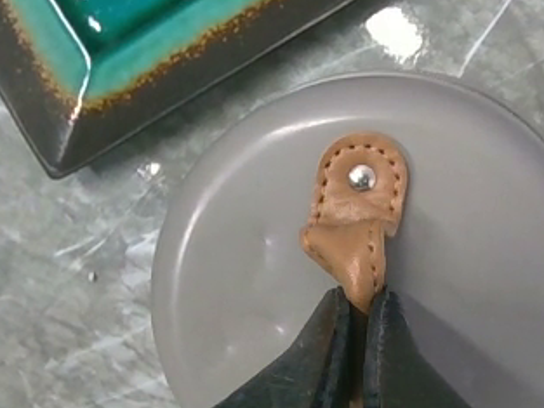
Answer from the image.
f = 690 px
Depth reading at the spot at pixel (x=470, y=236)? 5.5 inches
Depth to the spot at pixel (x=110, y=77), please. 13.7 inches
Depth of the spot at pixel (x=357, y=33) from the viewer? 12.8 inches
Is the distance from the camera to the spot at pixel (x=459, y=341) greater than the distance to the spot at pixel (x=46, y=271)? no
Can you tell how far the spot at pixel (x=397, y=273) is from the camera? 5.6 inches
